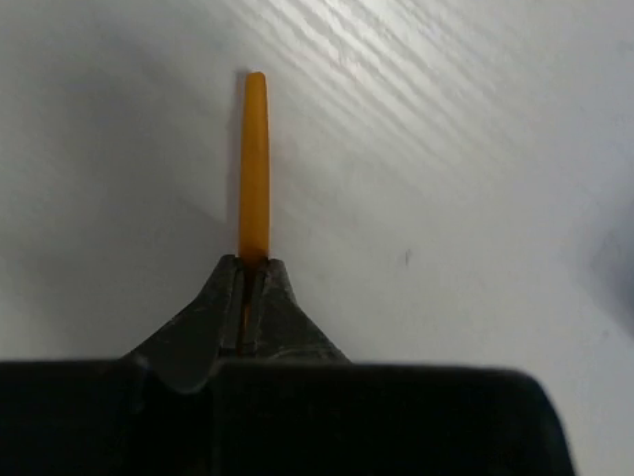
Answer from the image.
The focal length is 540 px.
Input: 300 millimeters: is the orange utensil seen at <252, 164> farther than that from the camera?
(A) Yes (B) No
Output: B
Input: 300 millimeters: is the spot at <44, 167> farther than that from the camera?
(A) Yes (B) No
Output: B
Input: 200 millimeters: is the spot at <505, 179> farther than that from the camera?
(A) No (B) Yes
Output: A
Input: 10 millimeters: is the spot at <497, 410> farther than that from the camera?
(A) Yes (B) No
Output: A
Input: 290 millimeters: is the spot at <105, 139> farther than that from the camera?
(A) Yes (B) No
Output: B
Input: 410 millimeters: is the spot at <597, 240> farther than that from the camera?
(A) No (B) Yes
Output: A
